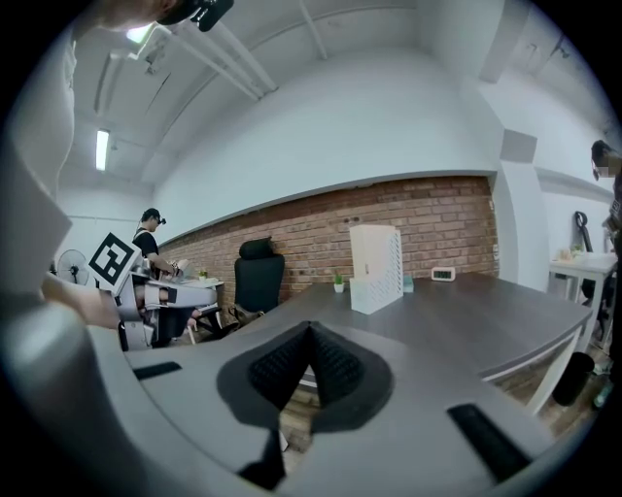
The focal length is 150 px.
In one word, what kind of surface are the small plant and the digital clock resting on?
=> Desk
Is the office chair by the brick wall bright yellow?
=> No, the office chair by the brick wall is black.
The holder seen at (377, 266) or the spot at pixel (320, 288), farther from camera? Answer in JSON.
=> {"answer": "spot at pixel (320, 288)"}
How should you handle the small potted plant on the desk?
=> Grip it gently by its pot and keep it upright so the leaves aren't crushed.
